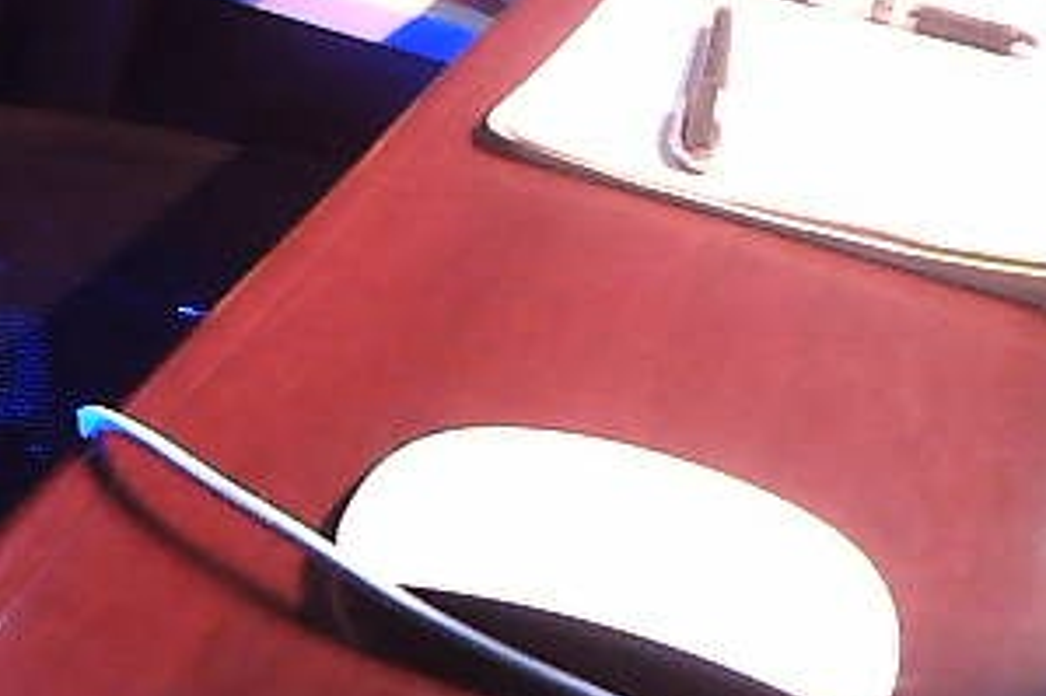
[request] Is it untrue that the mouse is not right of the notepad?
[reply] no
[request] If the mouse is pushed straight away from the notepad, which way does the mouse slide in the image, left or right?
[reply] left
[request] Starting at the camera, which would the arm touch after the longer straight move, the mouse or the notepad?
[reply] the notepad
